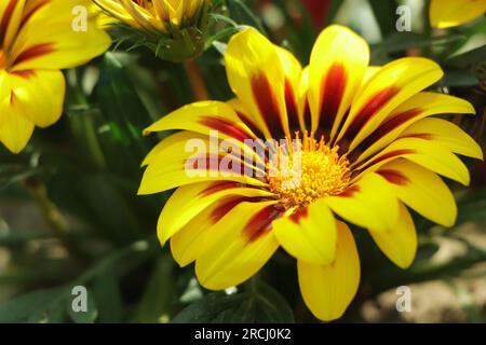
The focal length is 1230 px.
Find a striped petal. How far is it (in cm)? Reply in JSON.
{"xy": [193, 164], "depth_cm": 29.4}
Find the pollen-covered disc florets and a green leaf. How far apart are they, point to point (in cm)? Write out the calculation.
Pollen-covered disc florets: at (307, 171), depth ≈ 30.8 cm
Green leaf: at (240, 306), depth ≈ 31.8 cm
Gap in the image plane ≈ 3.9 cm
Depth gap = 31.8 - 30.8 = 1.0 cm
Total distance = √(gap in the image plane² + depth gap²) = √(3.9² + 1.0²) = 4.0 cm
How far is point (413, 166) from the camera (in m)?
0.286
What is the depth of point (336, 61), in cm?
30.9
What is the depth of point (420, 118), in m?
0.291
